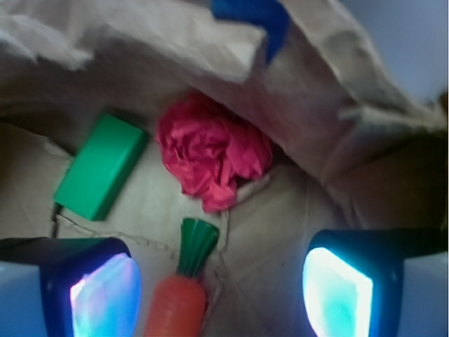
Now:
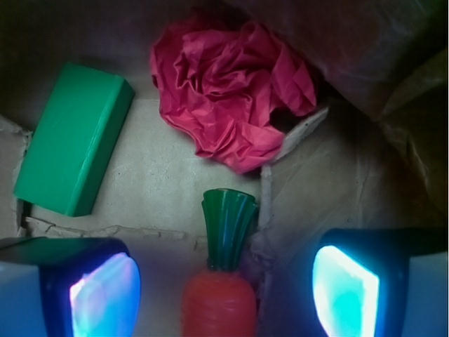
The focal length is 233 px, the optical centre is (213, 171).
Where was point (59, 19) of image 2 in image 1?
[104, 83]
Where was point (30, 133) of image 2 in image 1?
[73, 158]
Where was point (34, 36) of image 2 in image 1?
[85, 90]
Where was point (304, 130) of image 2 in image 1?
[253, 188]
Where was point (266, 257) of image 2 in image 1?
[222, 274]
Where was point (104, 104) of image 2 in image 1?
[125, 147]
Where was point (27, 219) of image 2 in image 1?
[57, 216]
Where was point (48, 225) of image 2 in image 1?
[71, 223]
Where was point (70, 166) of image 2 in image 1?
[96, 185]
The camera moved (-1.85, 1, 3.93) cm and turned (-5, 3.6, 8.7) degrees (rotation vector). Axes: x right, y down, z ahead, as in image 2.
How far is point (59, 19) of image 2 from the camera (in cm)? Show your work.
Match in image 1: (104, 83)
Lens distortion: too large to triangulate
Depth ≈ 8.9 cm
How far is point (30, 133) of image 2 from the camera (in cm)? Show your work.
Match in image 1: (73, 158)
Lens distortion: too large to triangulate
Depth ≈ 9.2 cm
